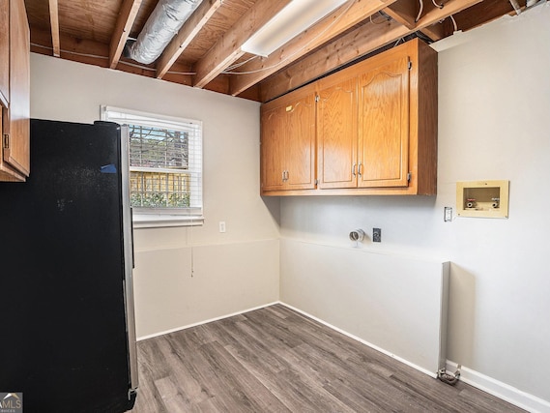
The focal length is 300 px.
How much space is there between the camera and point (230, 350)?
263cm

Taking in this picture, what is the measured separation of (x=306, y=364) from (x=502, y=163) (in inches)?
81.5

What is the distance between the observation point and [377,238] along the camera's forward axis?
2775mm

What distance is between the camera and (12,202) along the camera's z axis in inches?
49.2

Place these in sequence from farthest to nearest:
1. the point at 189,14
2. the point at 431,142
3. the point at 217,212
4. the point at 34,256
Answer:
the point at 217,212 > the point at 431,142 > the point at 189,14 > the point at 34,256

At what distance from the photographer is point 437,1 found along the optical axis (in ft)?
6.33

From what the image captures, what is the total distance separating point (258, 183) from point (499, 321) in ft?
8.59

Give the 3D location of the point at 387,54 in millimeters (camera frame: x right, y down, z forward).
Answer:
(871, -1180, 2312)

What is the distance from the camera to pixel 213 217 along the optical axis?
3.31 m

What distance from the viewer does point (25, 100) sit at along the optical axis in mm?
1186

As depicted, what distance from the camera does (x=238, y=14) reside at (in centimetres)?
229

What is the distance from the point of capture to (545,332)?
188cm

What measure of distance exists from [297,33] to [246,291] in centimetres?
271

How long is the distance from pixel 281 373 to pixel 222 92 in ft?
9.49

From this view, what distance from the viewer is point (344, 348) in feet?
8.74

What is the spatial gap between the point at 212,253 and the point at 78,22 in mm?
2362

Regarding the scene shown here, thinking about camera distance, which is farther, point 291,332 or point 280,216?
point 280,216

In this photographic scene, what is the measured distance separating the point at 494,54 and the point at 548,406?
7.56ft

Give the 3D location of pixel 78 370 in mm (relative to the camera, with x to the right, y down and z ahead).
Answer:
(-929, 778, 1385)

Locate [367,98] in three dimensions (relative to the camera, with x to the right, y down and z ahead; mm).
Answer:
(767, -896, 2459)

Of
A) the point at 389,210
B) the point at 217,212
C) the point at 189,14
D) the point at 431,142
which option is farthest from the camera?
the point at 217,212

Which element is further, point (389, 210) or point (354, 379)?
point (389, 210)

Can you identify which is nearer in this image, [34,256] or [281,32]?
[34,256]
